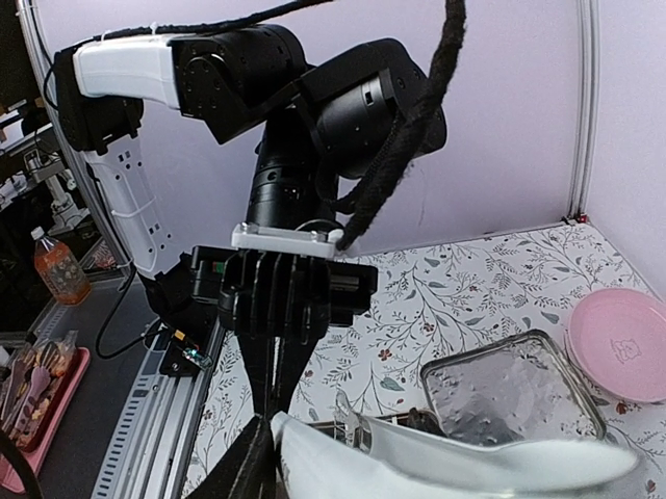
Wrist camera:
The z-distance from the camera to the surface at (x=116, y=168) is 14 in.
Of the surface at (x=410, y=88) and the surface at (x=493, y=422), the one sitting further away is the surface at (x=493, y=422).
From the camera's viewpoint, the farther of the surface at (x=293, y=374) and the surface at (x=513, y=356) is the surface at (x=513, y=356).
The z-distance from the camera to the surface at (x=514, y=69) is 20 in.
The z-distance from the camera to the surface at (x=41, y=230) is 24 in.
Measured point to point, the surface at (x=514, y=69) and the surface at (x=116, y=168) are 25 in apart.
